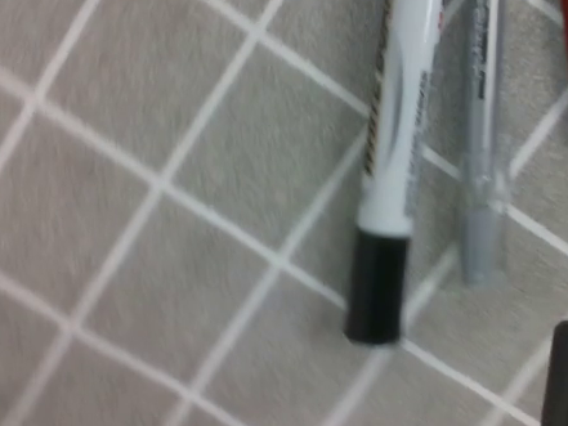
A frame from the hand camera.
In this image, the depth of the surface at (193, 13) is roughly 20.7 cm.
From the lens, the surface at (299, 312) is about 22.2 cm away.
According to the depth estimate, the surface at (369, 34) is 20.6 cm from the camera.
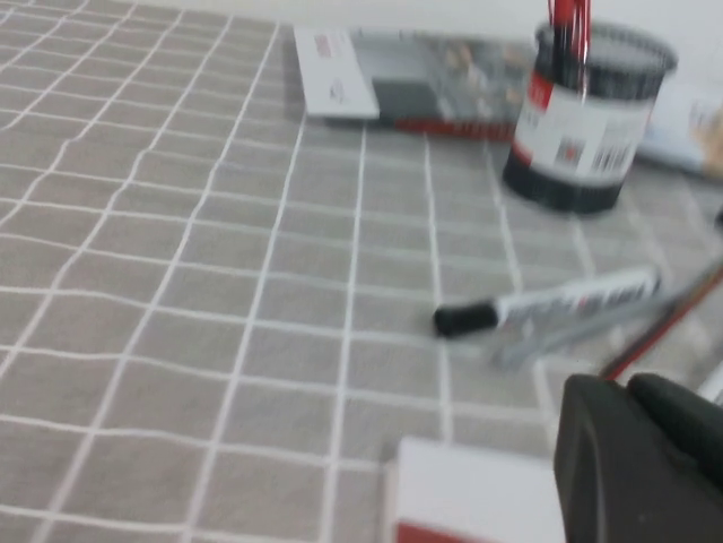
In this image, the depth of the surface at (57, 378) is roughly 29.3 cm.
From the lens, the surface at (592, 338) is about 36.3 cm away.
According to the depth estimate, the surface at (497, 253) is 41.8 cm from the camera.
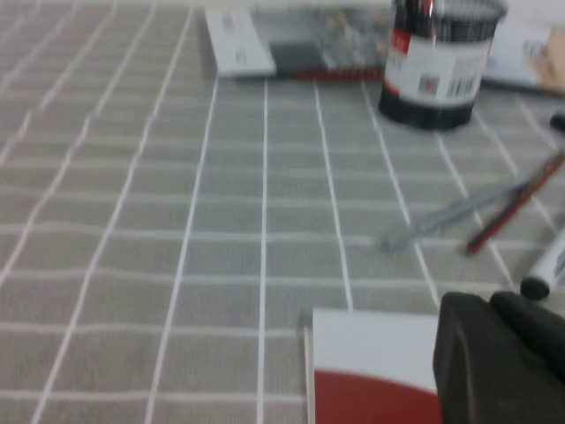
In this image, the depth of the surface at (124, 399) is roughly 24.2 cm.
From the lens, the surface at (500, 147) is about 44.1 cm away.
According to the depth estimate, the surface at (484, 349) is 8.6 cm from the camera.
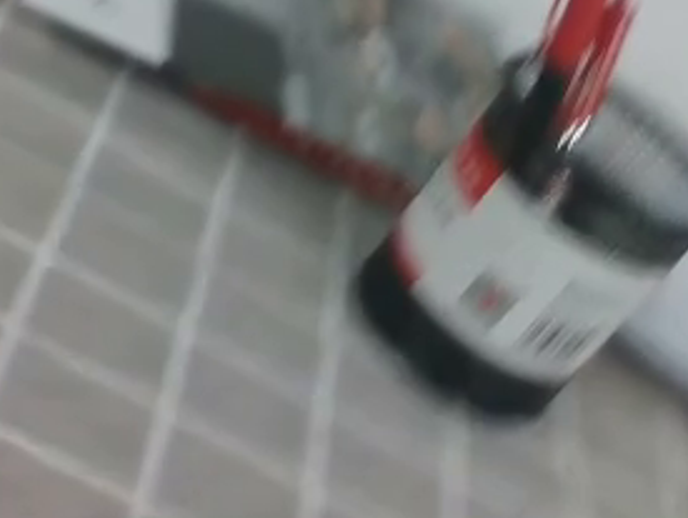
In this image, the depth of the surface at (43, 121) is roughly 49.8 cm.
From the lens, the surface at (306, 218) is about 54.8 cm away.
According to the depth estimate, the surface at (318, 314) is 50.6 cm from the camera.
